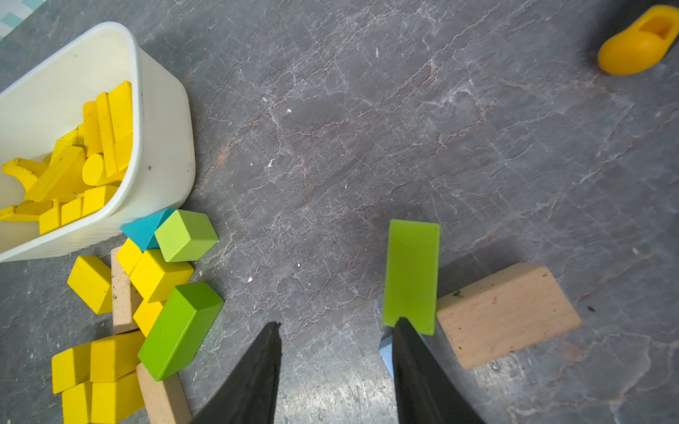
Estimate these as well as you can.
What's the hand-relative offset to the pale blue block seen at (384,352)?
A) 3.1 cm to the left, then 5.7 cm down, then 3.3 cm forward B) 3.1 cm to the right, then 5.7 cm up, then 3.3 cm forward C) 3.1 cm to the right, then 5.7 cm down, then 3.3 cm forward D) 3.1 cm to the left, then 5.7 cm up, then 3.3 cm forward
C
Compute the distance between the fingertips and the tan wedge-like block seen at (506,315).
A) 14.0 cm B) 9.3 cm C) 6.2 cm
B
